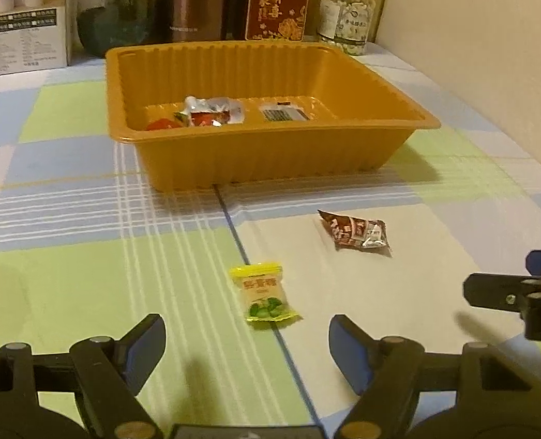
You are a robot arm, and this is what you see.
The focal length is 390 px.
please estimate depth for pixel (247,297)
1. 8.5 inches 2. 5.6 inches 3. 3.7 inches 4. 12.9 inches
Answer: 1. 8.5 inches
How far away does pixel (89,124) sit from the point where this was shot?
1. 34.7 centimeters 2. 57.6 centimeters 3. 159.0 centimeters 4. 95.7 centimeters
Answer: 1. 34.7 centimeters
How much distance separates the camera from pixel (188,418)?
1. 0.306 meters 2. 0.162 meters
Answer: 2. 0.162 meters
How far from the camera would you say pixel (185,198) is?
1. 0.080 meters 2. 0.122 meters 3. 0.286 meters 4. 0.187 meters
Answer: 3. 0.286 meters
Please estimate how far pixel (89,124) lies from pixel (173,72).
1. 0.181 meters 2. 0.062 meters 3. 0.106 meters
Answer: 3. 0.106 meters
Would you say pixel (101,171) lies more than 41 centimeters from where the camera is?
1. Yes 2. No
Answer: 2. No
